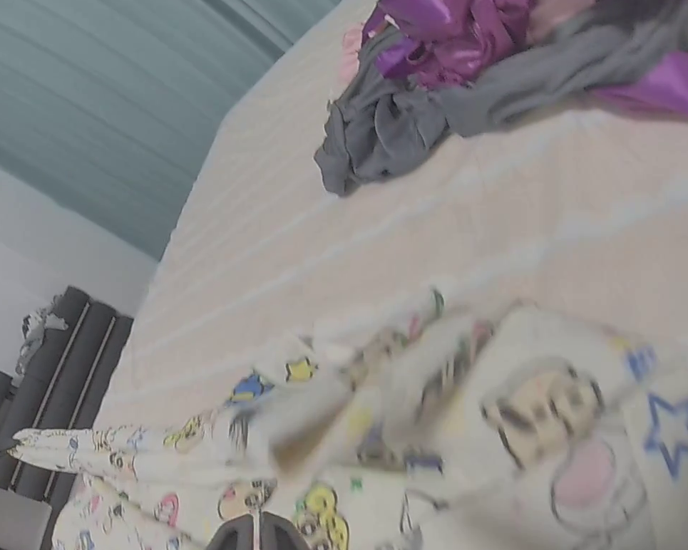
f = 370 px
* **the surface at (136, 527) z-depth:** 23 centimeters
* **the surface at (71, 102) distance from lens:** 143 centimeters
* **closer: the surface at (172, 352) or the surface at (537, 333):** the surface at (537, 333)
